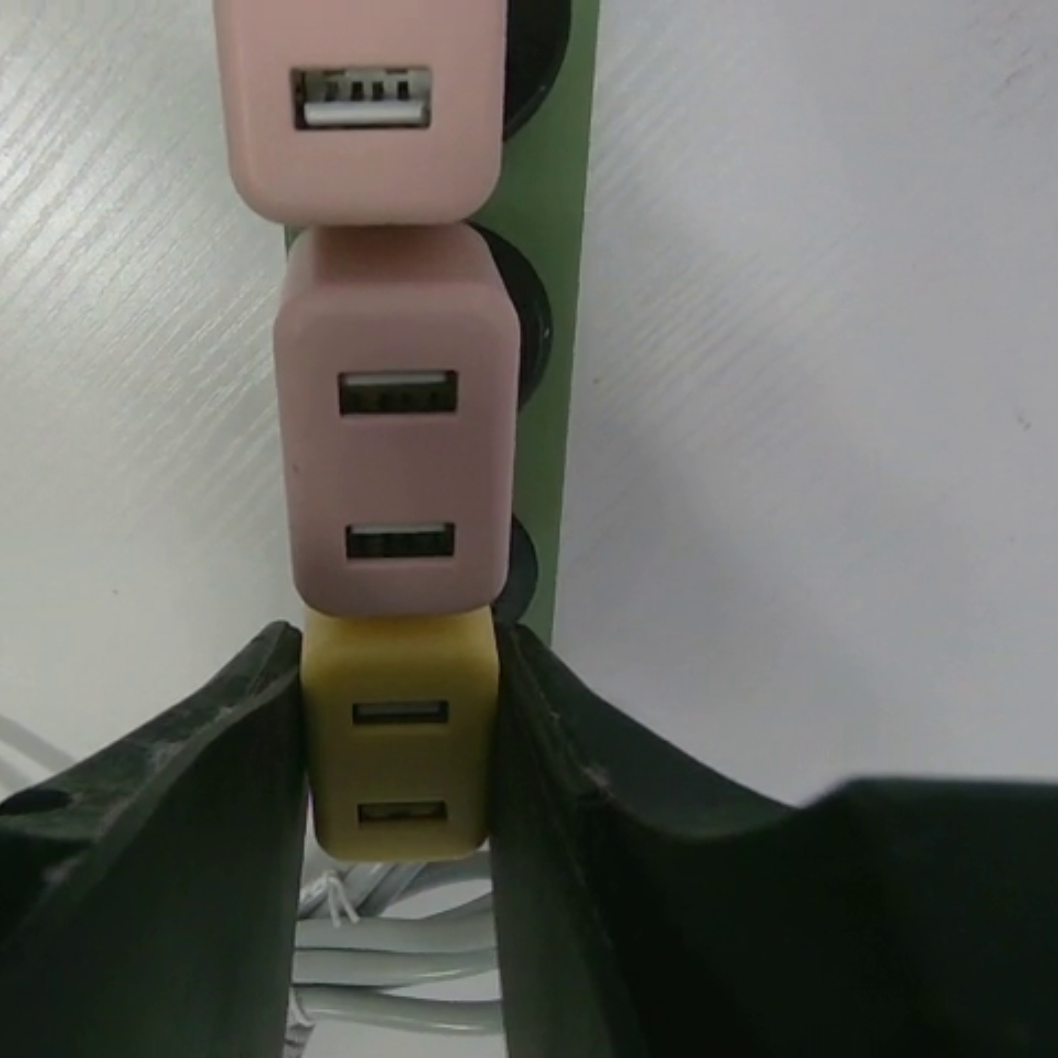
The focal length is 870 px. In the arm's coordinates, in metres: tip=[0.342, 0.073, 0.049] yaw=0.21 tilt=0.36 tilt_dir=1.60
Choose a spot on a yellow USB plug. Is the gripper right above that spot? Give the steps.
Yellow USB plug: at (397, 688)
Spot straight below the gripper: (398, 630)
Error right in the picture ≈ -0.002 m
Error up in the picture ≈ 0.019 m (as if seen from straight overhead; perspective puts the point's pixel below the landing spot)
Picture right, in the arm's axes = (cos(yaw), sin(yaw)) = (cos(0.21), sin(0.21)) = (0.978, 0.208)
Picture up, in the arm's axes = (-sin(yaw), cos(yaw)) = (-0.208, 0.978)
Move = error right * picture right + error up * picture up = -0.002 * (0.978, 0.208) + 0.019 * (-0.208, 0.978) = (-0.006, 0.018) m
Goal = tip + move = (0.342, 0.073) + (-0.006, 0.018) = (0.336, 0.091) m
Distance to move = sqrt((-0.006)^2 + 0.018^2) = 0.019 m
Lined up (within 0.02 m)? 0.019 < 0.02, so yes
